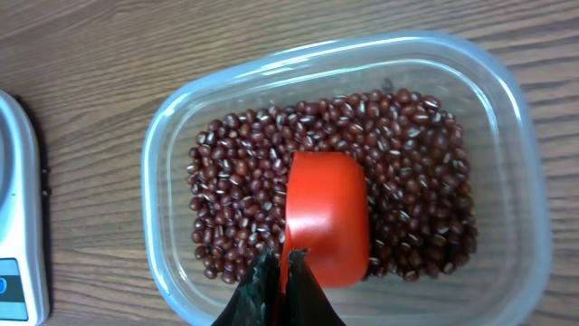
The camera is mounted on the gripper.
Q1. How far sideways must you move the gripper to be aligned with the bowl near [493, 290] in cm? Roughly is fine.
A1. 11 centimetres to the right

Q2. Before approaching the scale near [23, 274], how far must I move horizontally and vertically to be lined up in cm? Roughly is fine.
A2. 22 centimetres to the left, 12 centimetres down

Q3. How far is the orange scoop near [327, 204] from where the fingertips are in cm? Roughly is fine.
A3. 3 centimetres

Q4. How far is it, along the gripper's heading, from the fingertips to the bowl near [493, 290] in cm? Roughly is fine.
A4. 4 centimetres

